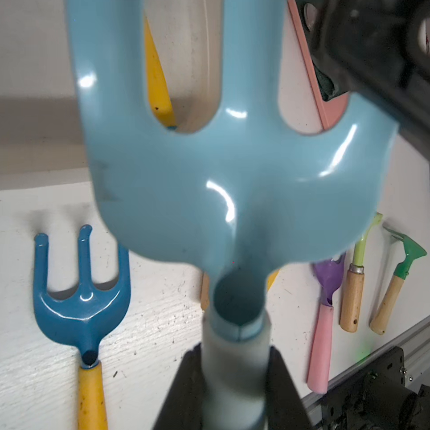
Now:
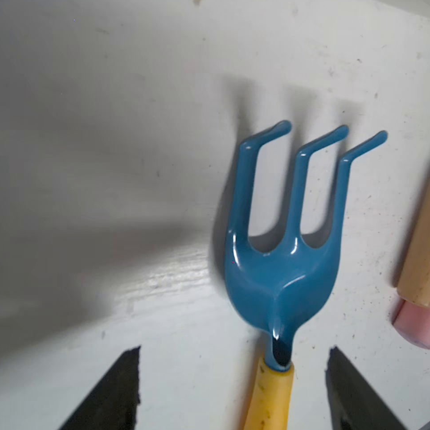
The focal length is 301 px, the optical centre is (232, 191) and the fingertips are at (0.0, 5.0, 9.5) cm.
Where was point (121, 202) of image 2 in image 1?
out of view
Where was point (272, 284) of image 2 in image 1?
[79, 317]
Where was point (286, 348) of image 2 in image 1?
[93, 354]
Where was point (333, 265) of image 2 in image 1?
[126, 297]
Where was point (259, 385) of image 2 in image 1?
[78, 381]
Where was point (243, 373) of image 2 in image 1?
[73, 377]
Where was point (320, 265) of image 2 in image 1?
[115, 299]
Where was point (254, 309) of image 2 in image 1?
[64, 334]
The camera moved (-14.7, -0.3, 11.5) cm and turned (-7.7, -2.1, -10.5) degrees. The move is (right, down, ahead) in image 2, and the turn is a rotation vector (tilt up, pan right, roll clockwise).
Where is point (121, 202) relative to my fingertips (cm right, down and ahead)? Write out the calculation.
Same point in image 1: out of view, so can't triangulate
Depth by eye ~ 10.3 cm
Right of the camera = (x - centre x) * depth / focal length = (121 - 232) * 10.3 / 301 = -3.8 cm
Down from the camera = (y - centre y) * depth / focal length = (202 - 191) * 10.3 / 301 = 0.4 cm
From the fingertips = (right, down, depth) - fingertips = (-3.8, 0.4, 10.3) - (0.0, 5.0, 9.5) = (-3.8, -4.6, 0.8) cm
Is that point where the fingertips would close? no
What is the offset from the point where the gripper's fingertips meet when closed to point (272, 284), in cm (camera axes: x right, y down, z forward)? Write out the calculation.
Same point in image 1: (79, 317)
Lens distortion: small
With the camera's turn undone = (79, 317) rotated by (7.7, 2.1, 10.5) degrees = (83, 243)
Shift in x = 83 - 272 = -189 px
Pixels from centre = 83 - 232 = -149 px
Depth = (focal length * move right - pixels from centre * move ahead) / shift = (301 * (-14.7) - (-149) * 11.5) / (-189) = (-4424.7 - (-1713.5)) / (-189) = -2711.2 / (-189) = 14.3 cm
Right of the camera ~ 1.9 cm
Down from the camera ~ 4.1 cm
From the fingertips = (right, down, depth) - fingertips = (1.9, 4.1, 14.3) - (0.0, 5.0, 9.5) = (1.9, -0.9, 4.8) cm
Is that point where the fingertips would close? no
